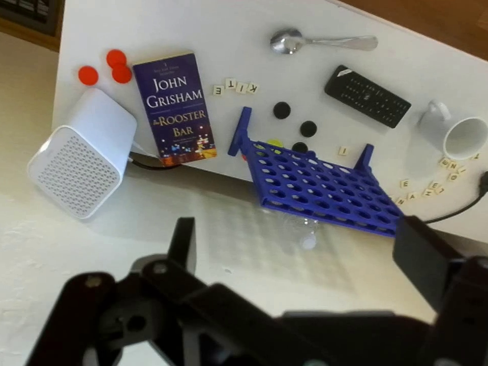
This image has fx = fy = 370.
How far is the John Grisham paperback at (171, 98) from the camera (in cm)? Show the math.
Real size ~ 18.9 cm
Endpoints: (163, 59), (186, 162)
Size in pixels = sqrt((186 - 163)**2 + (162 - 59)**2) = 106 px
Distance = focal length * real size / size in pixels = 370 * 18.9 / 106 = 66.0 cm
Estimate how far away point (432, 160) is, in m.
0.786
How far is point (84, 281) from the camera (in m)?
0.106
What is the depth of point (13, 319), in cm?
39.3
